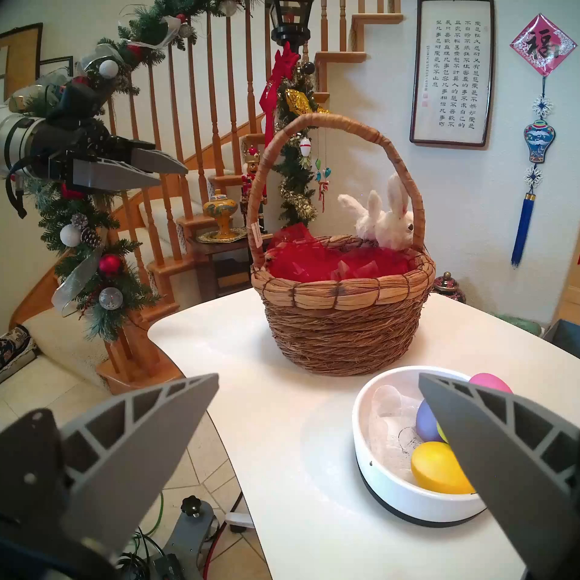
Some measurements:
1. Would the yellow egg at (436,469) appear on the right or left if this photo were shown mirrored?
left
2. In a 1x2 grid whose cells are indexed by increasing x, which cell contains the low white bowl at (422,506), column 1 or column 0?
column 1
